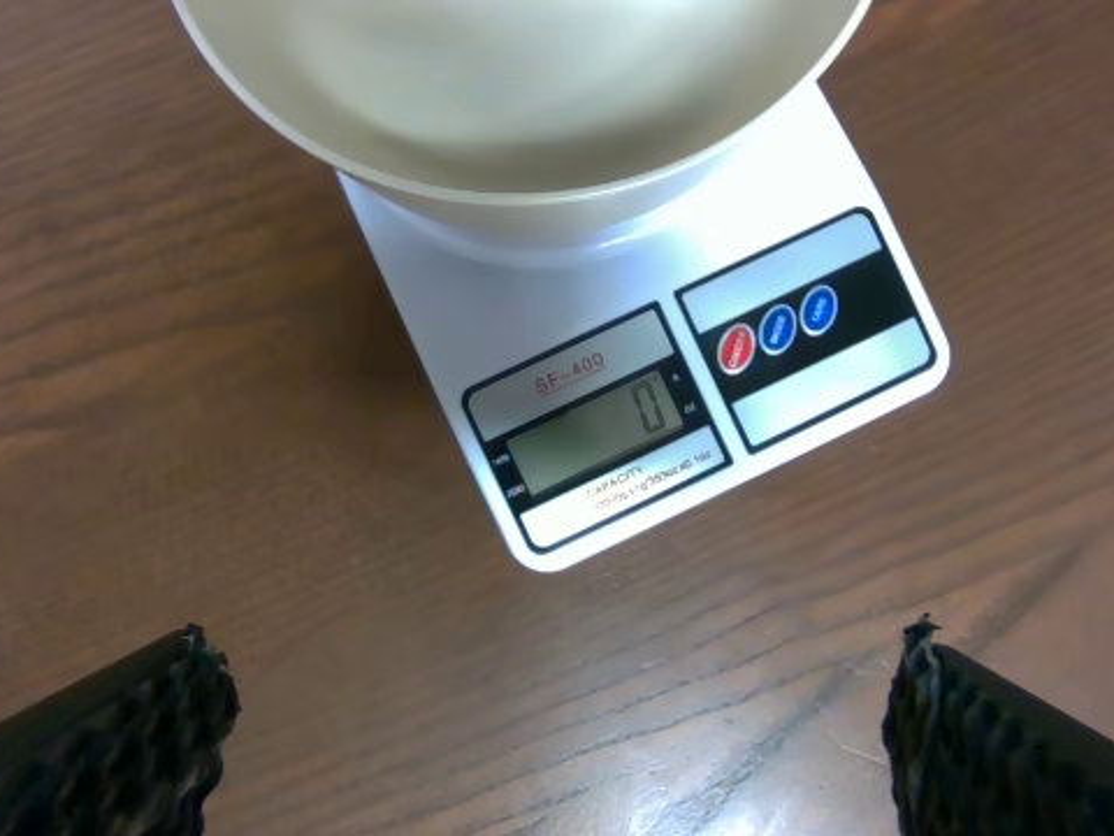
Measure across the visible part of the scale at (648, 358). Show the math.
Actual span ≈ 15.0 cm
Edges: (433, 382), (871, 183)
Span in pixels = √((871 - 433)² + (382 - 183)²) = 481 px
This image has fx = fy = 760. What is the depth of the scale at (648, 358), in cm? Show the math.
Distance = focal length · actual span / span in pixels = 760 · 15.0 / 481 = 23.7 cm
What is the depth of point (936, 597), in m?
0.240
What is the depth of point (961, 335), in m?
0.251
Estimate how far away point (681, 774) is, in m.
0.235
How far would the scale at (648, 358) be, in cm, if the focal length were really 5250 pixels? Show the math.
Distance = focal length · actual span / span in pixels = 5250 · 15.0 / 481 = 163.7 cm
